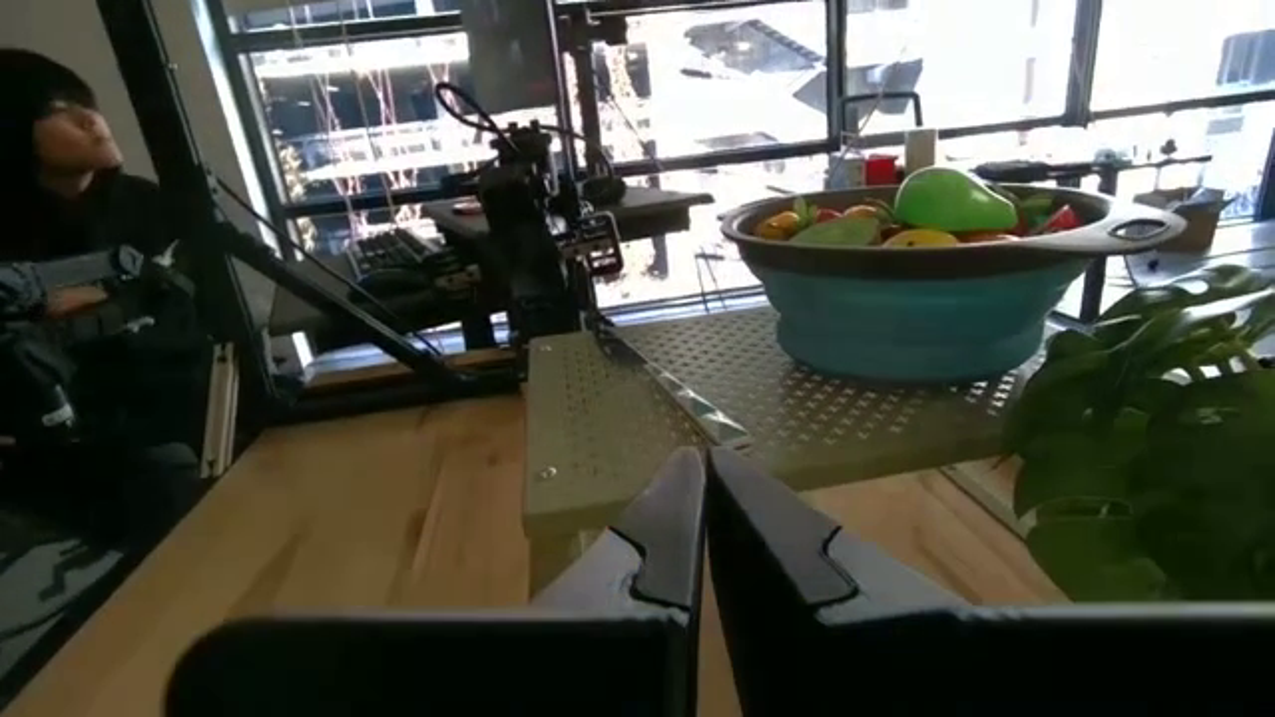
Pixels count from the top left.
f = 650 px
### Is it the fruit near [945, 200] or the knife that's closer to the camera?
the knife

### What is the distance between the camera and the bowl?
0.290 m

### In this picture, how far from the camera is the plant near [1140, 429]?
0.197 m

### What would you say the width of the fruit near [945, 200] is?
0.033 m

